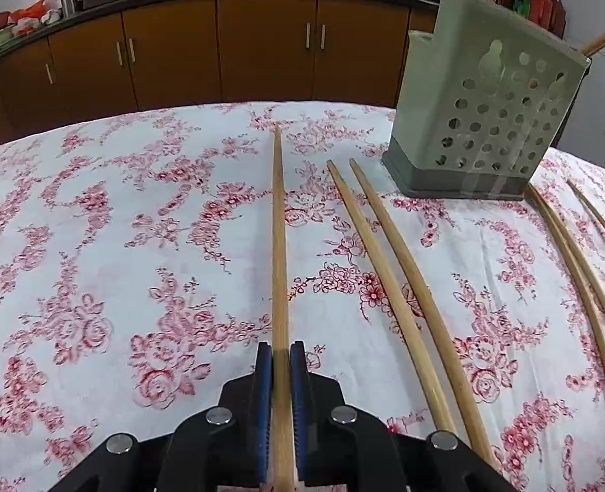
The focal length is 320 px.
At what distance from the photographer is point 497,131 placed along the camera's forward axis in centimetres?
17.8

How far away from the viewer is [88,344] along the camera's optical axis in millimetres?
119

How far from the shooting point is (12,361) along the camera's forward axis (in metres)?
0.10

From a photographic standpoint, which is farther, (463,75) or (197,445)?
(463,75)

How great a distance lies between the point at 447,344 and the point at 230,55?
127.7 cm

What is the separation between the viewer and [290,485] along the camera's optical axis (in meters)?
0.09

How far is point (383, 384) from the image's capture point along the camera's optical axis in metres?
0.12

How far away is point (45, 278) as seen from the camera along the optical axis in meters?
0.14

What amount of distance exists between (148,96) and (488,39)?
135.8cm

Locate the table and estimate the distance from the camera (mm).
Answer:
[73, 271], 146 mm

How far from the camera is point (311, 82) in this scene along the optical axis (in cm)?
120.8

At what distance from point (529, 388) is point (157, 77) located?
55.54 inches

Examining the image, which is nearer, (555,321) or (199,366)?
(199,366)

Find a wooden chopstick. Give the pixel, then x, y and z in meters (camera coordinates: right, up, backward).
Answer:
(278, 245), at (-0.012, 0.000, -0.162)

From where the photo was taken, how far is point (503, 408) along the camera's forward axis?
113 millimetres

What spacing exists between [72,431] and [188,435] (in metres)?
0.08

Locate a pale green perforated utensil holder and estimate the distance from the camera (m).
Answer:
(487, 104), 0.161 m

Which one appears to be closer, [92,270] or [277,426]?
[277,426]

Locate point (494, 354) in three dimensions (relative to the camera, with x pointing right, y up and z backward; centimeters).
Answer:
(9.6, -5.1, -13.3)

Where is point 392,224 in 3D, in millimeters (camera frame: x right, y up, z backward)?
(52, 13, -183)
